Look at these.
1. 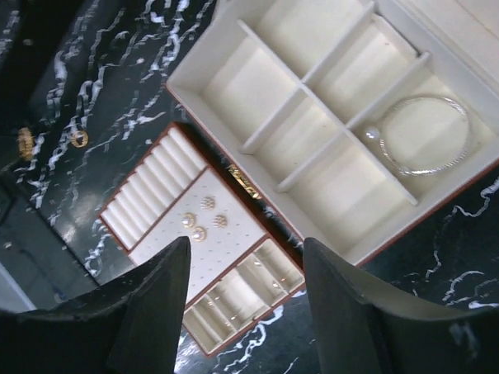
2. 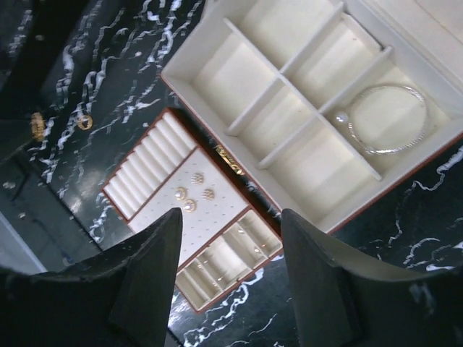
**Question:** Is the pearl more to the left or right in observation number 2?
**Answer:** Right.

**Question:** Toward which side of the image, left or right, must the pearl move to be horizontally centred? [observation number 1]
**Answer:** Left.

